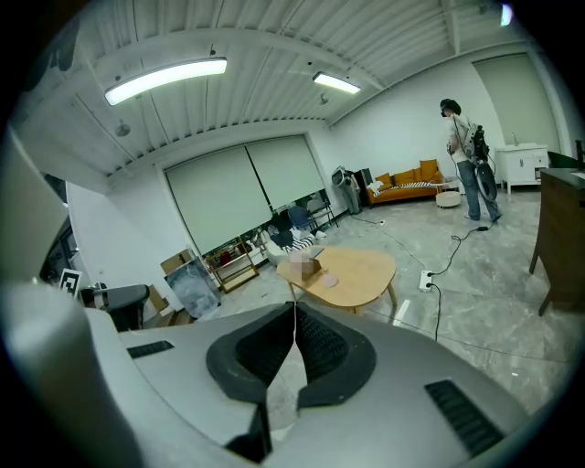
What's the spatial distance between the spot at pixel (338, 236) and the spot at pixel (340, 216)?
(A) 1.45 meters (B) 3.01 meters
A
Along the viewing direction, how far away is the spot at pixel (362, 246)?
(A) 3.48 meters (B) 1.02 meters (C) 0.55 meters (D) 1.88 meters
D
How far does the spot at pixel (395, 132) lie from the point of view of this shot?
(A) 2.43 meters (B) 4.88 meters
A
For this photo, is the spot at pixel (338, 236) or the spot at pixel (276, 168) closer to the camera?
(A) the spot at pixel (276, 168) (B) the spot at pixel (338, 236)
B
